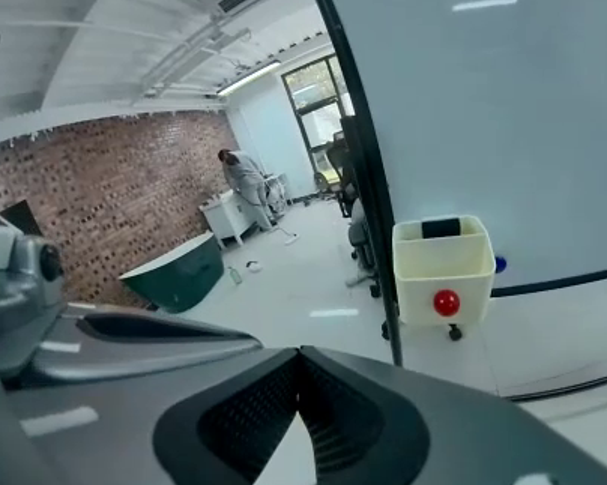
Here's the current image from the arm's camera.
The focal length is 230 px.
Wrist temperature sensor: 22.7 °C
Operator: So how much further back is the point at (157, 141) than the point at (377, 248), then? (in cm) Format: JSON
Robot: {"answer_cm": 245.2}
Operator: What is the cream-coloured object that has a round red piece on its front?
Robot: It is an open container attached to the whiteboard-like panel.
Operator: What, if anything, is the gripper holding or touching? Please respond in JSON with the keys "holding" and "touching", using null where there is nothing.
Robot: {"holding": null, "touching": null}
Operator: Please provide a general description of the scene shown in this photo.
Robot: The photo shows a tilted view of a bright indoor room with a brick-patterned wall, a pale floor and a tall window at the far end. A person in light clothing stands near a white cabinet in the background, and a dark green tub-like object rests on the floor. A whiteboard-like panel with a cream container attached occupies the right side, and the gripper appears in the foreground.
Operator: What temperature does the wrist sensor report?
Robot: The wrist sensor reports a temperature of 22.7 °C.
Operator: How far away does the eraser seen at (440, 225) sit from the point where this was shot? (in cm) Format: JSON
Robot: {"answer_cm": 30.2}
